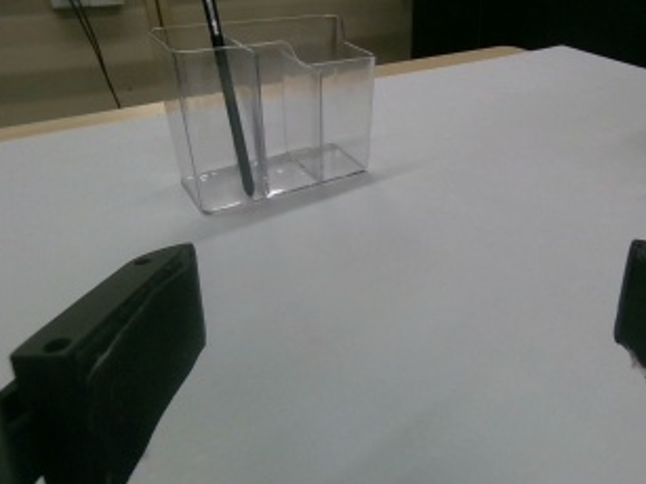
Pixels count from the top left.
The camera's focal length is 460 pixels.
Quick one: is the organizer under 30 centimeters wide? (Y/N)
Y
